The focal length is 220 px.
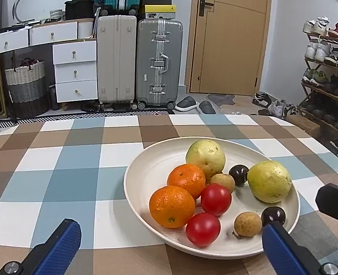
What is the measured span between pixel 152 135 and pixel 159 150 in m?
0.10

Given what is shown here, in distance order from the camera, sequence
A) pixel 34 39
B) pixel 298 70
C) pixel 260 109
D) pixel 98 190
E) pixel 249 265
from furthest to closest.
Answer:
pixel 260 109 → pixel 298 70 → pixel 34 39 → pixel 98 190 → pixel 249 265

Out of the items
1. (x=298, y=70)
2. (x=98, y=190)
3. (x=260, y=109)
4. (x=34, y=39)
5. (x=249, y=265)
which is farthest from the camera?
(x=260, y=109)

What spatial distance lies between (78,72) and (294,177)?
6.044ft

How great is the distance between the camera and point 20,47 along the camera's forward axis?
148.1 cm

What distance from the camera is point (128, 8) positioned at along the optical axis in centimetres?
158.6

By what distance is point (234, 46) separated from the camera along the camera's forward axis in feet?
7.61

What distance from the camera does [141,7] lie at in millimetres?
1644

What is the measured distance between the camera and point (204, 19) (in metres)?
2.12

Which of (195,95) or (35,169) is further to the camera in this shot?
(195,95)

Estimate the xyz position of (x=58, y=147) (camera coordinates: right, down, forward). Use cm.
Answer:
(-19.9, 1.5, 35.6)

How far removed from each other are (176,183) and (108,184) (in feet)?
0.33

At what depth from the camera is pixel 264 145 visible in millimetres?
418

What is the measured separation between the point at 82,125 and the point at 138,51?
1418mm

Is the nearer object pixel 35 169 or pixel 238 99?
pixel 35 169

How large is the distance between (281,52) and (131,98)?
1.81m

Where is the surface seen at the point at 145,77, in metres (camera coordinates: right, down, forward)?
(-0.203, -0.511, 1.796)

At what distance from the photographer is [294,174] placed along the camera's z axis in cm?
32.9

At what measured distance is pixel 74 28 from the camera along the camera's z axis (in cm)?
154.2

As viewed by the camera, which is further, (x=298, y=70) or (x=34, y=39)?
(x=298, y=70)

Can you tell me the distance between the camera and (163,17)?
1.68 meters

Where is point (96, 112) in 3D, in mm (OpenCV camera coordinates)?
(-645, -232, 1873)

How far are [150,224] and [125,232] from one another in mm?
29
